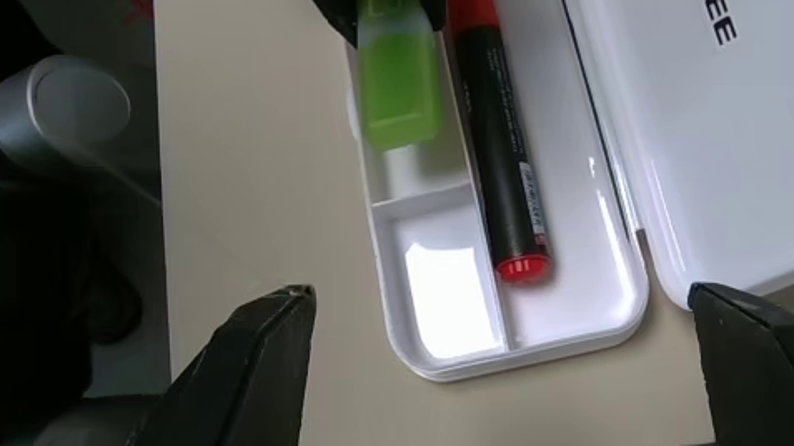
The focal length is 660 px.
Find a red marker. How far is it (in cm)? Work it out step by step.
Pixel: (511, 205)
Opposite edges: (469, 127), (518, 118)
Size in pixels = sqrt((518 - 469)**2 + (127 - 118)**2) = 50 px
Physical size ~ 1.7 cm
Depth = focal length * physical size / size in pixels = 660 * 1.7 / 50 = 22.4 cm
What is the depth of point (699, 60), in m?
0.191
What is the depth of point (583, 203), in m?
0.227
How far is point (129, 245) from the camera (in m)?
1.045
